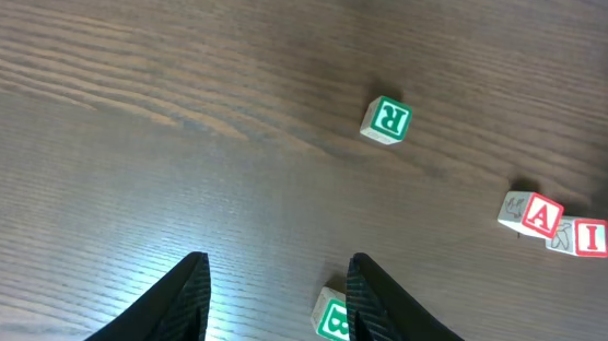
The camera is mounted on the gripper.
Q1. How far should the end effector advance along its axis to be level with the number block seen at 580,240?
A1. 0.155 meters.

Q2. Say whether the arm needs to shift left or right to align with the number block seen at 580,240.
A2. Right.

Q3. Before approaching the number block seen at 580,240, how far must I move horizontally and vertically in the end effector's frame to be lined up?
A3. Right 0.251 meters, then down 0.126 meters.

